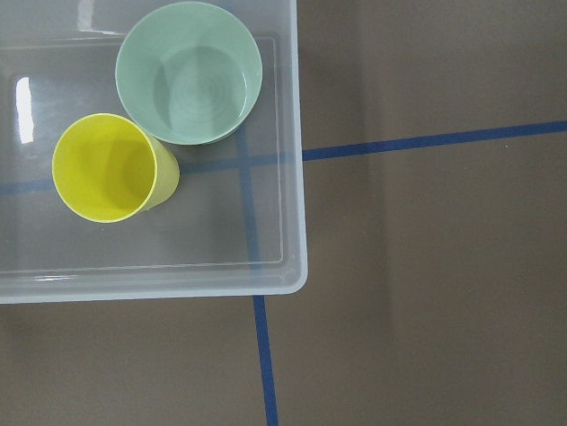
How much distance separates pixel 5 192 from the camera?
0.38 m

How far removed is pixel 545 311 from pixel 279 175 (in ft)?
0.89

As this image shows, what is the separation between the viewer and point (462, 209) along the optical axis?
0.38m

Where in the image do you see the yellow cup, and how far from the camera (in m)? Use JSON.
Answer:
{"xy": [109, 168], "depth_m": 0.360}

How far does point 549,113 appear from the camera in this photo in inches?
15.23

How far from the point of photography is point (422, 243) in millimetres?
378

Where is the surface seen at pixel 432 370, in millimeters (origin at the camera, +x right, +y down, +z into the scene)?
(133, 141, 371)

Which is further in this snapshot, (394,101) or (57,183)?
(394,101)

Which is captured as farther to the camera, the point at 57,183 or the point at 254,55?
the point at 254,55

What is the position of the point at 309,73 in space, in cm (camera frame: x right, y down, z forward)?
(2.4, -12.9, 38.8)

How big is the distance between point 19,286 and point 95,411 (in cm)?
12.8

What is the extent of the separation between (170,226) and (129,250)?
0.04m

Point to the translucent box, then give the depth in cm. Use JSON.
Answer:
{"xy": [297, 222], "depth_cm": 28.7}

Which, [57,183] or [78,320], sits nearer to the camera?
[57,183]

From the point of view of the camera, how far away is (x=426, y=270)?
1.236 ft

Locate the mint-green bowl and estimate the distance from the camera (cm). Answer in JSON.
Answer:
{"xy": [190, 83], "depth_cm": 38.4}

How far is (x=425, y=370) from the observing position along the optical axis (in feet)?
1.22

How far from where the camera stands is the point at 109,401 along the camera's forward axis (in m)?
0.37

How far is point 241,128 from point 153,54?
0.339 ft

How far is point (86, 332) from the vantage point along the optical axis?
14.62 inches
